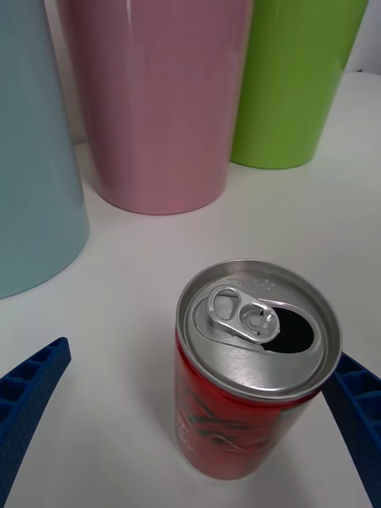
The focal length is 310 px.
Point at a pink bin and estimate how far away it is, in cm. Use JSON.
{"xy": [160, 103], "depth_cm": 24.3}
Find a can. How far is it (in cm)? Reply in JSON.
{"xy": [246, 353], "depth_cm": 9.5}
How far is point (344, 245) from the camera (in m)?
0.29
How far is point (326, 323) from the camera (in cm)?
10.3
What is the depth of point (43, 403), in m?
0.12
